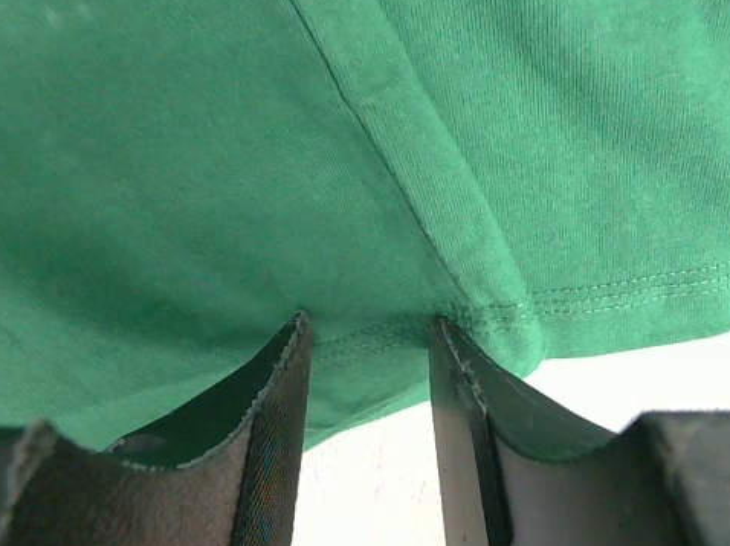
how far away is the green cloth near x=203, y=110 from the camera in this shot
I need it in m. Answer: About 0.119 m from the camera.
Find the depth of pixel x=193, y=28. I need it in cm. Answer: I'd estimate 11.1 cm.
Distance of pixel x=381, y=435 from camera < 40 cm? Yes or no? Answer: yes
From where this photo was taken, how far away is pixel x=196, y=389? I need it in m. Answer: I'd estimate 0.159 m.
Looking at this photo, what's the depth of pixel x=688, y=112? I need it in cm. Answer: 12.3 cm or so.
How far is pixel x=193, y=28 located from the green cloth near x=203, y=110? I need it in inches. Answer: Approximately 0.6 in.
